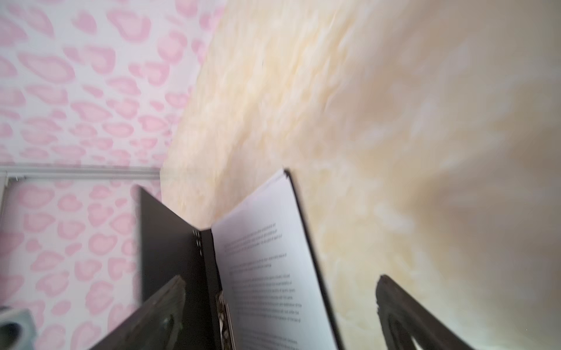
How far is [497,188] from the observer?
0.099 metres

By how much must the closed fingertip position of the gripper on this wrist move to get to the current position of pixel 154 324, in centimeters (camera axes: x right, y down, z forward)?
(-4.5, 0.1, -2.3)

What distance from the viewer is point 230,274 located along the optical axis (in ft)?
0.986

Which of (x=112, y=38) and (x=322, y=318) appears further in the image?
(x=112, y=38)

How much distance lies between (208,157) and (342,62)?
296mm

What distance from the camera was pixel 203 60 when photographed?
0.431m

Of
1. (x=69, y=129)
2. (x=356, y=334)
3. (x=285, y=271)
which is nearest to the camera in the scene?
(x=356, y=334)

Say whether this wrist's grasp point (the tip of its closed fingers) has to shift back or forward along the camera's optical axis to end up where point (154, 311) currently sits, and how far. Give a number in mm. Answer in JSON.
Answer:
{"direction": "back", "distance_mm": 22}

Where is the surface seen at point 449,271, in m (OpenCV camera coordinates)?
(0.097, 0.052, 0.112)

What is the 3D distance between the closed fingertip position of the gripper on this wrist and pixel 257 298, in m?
0.180

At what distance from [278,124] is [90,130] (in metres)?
0.611

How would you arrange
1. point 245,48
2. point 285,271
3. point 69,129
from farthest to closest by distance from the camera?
point 69,129, point 245,48, point 285,271

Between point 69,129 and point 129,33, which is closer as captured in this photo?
point 129,33

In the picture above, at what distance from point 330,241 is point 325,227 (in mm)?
12

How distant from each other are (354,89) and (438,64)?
53 millimetres

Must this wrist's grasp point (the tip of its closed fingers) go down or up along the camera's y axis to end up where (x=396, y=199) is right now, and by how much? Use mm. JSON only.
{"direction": "up", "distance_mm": 35}

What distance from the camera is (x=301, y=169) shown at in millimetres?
199

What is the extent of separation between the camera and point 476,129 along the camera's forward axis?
0.104 metres

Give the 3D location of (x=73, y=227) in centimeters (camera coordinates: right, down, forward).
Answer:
(-64.6, 15.3, 61.7)

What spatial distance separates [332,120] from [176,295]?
15.8 centimetres

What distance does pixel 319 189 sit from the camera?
0.596ft

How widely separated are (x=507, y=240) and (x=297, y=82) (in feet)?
0.617

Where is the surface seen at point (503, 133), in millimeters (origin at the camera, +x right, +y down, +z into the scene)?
(112, -20, 97)

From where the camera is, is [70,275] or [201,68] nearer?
[201,68]

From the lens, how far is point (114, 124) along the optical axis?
21.40 inches

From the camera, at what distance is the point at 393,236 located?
0.440 ft

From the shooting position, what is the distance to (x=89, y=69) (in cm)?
40.5
